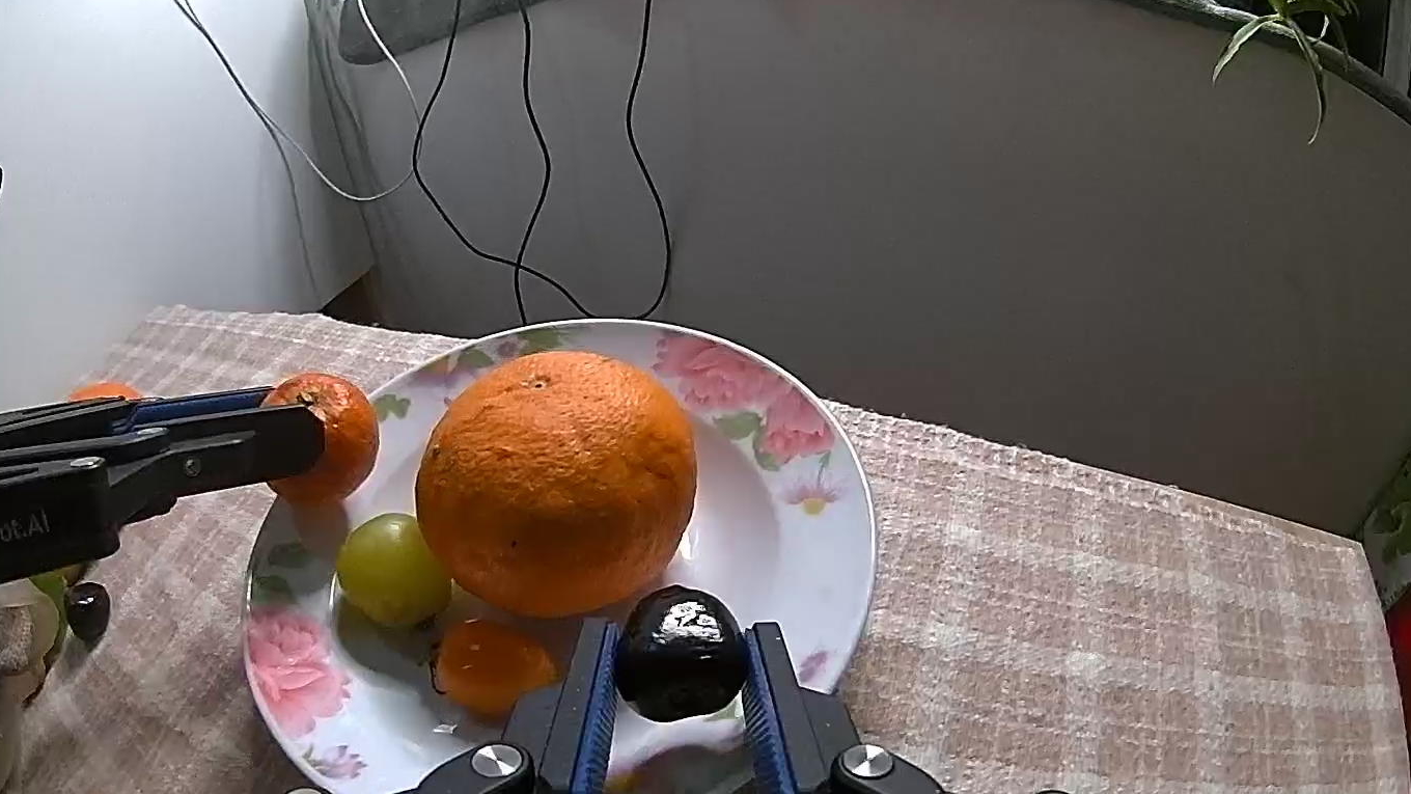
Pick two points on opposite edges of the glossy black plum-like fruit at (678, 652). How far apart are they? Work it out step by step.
Actual span ≈ 2.6 cm
Edges: (670, 587), (687, 719)
Apparent span = √((687 − 670)² + (719 − 587)²) = 133 px
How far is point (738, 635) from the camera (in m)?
0.114
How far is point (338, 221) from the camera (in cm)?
60.2
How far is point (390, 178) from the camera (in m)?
0.577
